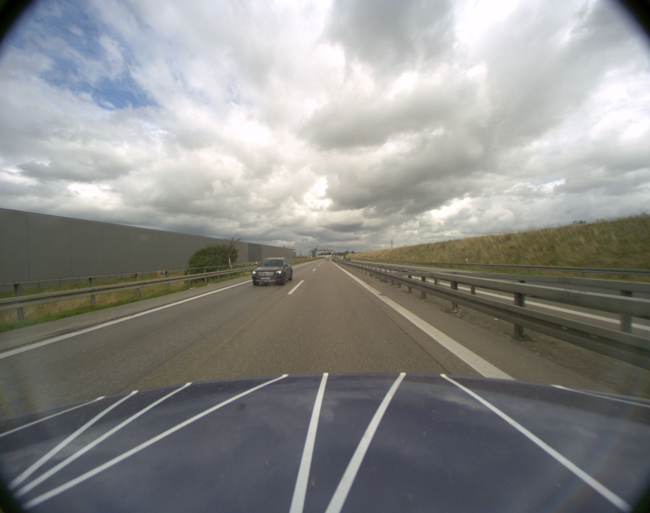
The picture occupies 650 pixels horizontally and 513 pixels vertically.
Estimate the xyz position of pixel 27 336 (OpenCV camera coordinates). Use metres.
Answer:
(-7.36, 1.90, 5.63)

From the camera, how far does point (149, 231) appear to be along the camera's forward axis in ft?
248

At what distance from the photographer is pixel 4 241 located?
139 feet

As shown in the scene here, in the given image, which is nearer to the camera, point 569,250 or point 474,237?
point 569,250

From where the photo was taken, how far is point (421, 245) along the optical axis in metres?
70.8

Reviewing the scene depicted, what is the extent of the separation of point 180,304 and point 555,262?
1315 inches

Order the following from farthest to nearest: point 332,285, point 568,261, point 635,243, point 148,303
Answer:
1. point 568,261
2. point 635,243
3. point 332,285
4. point 148,303

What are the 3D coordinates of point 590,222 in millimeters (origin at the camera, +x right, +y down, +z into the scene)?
(31092, -4360, 26888)

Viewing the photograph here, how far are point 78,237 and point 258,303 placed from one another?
73313 millimetres

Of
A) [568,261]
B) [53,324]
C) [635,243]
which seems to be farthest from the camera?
[568,261]

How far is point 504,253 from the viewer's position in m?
33.4

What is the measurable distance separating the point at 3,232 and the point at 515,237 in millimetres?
90033

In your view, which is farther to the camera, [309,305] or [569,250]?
[569,250]

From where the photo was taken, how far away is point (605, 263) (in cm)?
2038

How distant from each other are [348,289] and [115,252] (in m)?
79.2

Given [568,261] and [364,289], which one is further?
[568,261]

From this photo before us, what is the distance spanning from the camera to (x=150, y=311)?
25.9ft

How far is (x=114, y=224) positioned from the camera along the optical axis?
210ft

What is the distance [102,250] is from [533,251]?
298ft

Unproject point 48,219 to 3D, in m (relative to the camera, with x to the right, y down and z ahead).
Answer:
(-59.59, -8.43, 49.02)

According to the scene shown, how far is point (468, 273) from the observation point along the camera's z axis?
22.3 m

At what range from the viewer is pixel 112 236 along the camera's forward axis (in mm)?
63027

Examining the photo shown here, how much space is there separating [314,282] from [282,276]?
3.00m
